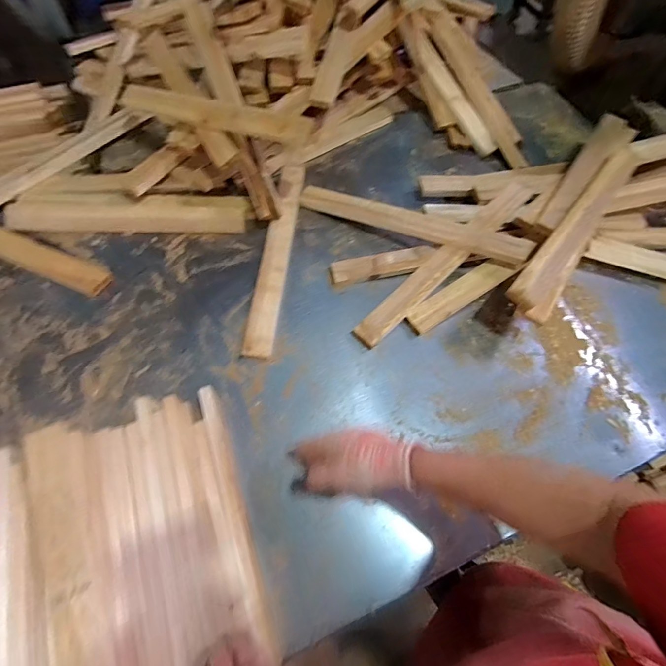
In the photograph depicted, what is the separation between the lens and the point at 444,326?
69.8 centimetres

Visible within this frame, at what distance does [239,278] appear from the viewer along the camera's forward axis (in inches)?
28.85

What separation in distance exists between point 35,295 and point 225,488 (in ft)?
1.794

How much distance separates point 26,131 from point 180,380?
104.3 centimetres

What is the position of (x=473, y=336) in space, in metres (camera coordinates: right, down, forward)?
(0.276, 0.006, 0.704)

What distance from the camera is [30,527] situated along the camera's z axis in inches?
18.33

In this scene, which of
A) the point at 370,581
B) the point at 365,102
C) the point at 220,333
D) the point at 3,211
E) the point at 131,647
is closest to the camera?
the point at 131,647

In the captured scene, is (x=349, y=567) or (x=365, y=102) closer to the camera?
(x=349, y=567)

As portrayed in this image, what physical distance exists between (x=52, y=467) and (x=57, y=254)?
0.456 m

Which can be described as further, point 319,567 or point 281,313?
point 281,313

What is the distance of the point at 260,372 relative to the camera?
63.4 cm

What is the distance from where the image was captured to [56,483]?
0.488m

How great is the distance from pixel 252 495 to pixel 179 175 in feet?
2.332

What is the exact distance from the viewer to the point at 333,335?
2.283ft

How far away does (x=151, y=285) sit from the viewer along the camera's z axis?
71.5cm

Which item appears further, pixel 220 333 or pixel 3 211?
pixel 3 211

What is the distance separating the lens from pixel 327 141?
3.128 ft

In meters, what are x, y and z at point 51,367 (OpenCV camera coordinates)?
(-0.492, 0.061, 0.627)

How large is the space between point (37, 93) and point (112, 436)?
1180mm

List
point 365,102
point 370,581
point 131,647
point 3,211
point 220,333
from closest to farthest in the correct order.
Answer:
point 131,647
point 370,581
point 220,333
point 3,211
point 365,102

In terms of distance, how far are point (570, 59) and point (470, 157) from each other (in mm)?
585

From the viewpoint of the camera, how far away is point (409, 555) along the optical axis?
1.701 feet

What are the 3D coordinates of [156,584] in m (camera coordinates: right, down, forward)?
(-0.223, 0.319, 0.455)
